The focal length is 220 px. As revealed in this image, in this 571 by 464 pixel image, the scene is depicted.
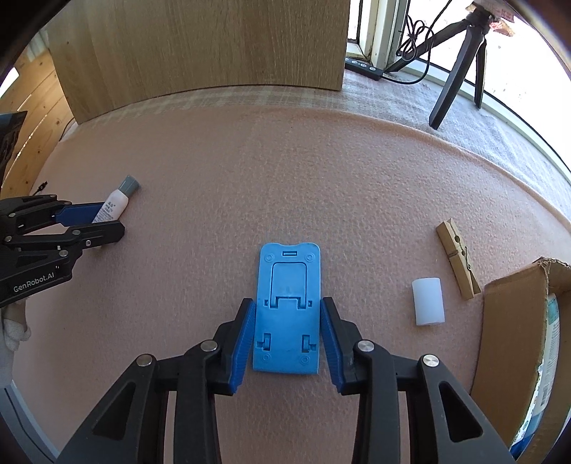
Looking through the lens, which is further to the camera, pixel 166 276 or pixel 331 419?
pixel 166 276

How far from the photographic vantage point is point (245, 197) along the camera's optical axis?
153 mm

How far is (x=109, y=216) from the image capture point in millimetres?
144

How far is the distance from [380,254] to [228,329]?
0.101 meters

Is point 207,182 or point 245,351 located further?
point 207,182

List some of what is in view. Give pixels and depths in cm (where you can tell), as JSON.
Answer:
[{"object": "open cardboard box", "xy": [514, 328]}, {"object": "wooden panel", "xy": [200, 43]}, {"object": "black tripod", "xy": [456, 64]}, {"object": "flat blue phone stand", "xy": [288, 310], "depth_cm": 11.9}, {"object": "white cylinder cap", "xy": [427, 302], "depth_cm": 11.1}, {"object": "wooden clothespin", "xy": [458, 262], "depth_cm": 11.9}]

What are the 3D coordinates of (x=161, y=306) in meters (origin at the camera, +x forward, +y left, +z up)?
(0.130, 0.085, -0.040)

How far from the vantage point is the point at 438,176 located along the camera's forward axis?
0.501 ft

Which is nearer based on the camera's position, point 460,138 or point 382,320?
point 382,320

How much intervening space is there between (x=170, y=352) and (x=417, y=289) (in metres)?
0.162

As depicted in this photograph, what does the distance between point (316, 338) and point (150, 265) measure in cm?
12.6

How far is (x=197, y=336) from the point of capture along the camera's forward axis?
4.83 inches

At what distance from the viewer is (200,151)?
17.4 centimetres

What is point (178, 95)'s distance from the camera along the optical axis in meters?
0.223

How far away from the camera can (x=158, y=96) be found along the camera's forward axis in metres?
0.230

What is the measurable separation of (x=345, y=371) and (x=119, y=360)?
0.534 feet

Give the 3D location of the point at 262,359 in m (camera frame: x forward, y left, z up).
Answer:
(0.110, 0.014, -0.061)

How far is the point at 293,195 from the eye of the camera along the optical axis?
0.151m
